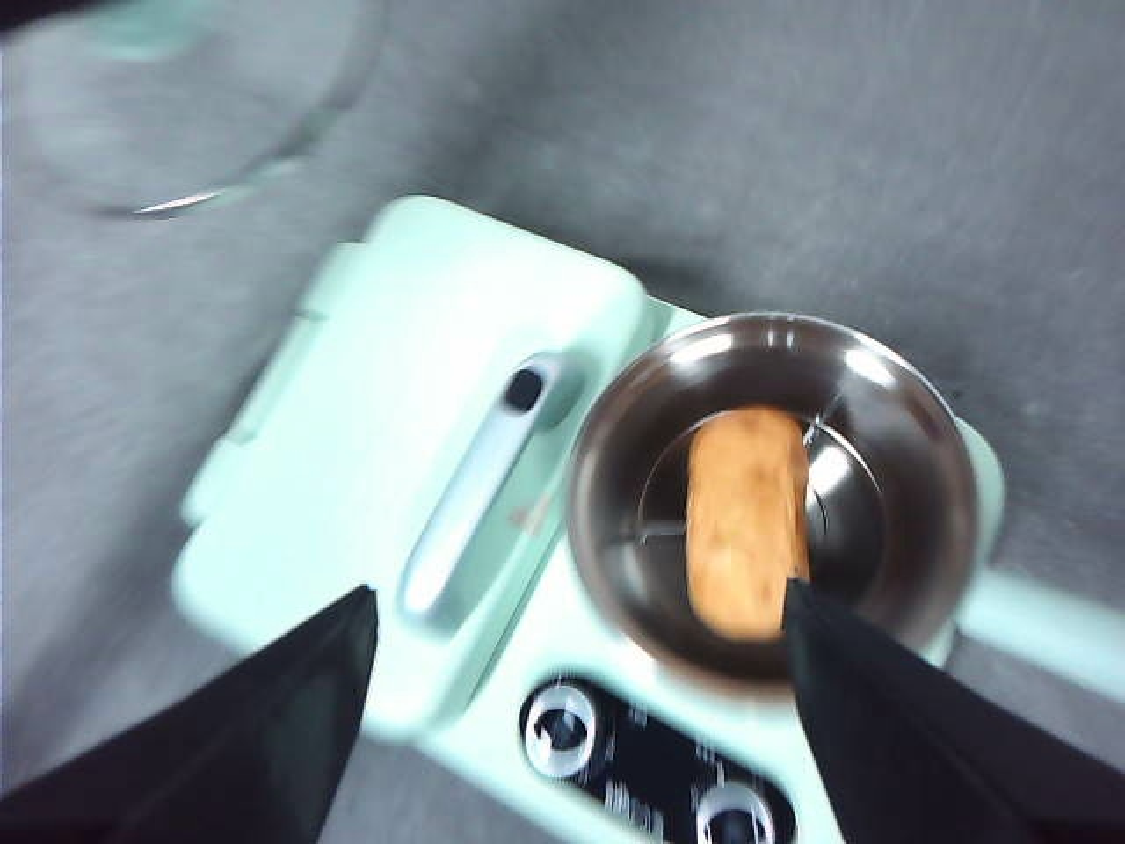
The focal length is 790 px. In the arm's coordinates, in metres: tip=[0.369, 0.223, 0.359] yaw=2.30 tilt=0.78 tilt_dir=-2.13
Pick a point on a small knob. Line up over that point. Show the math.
Small knob: at (732, 816)
Going straight down, the gripper lands at: (703, 679)
Gap right in the picture ≈ 0.003 m
Gap up in the picture ≈ -0.051 m
Picture right, in the arm's axes = (cos(yaw), sin(yaw)) = (cos(2.30), sin(2.30)) = (-0.666, 0.746)
Picture up, in the arm's axes = (-sin(yaw), cos(yaw)) = (-0.746, -0.666)
Move = gap right · picture right + gap up · picture up = 0.003 · (-0.666, 0.746) + (-0.051) · (-0.746, -0.666) = (0.036, 0.036) m
New position = tip + move = (0.369, 0.223) + (0.036, 0.036) = (0.405, 0.259) m
Distance to move = √(0.036² + 0.036²) = 0.051 m
Lined up before the move (within 0.02 m)? 0.051 ≥ 0.02, so no
